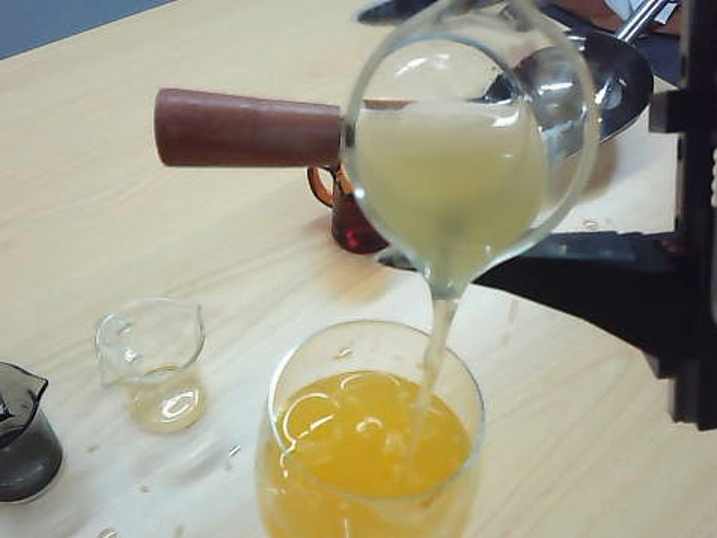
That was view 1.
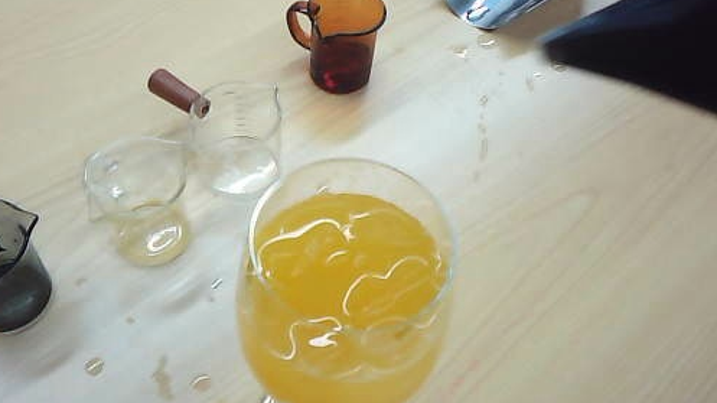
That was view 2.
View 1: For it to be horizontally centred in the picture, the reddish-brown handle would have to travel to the right.
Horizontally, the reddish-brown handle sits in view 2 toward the left.
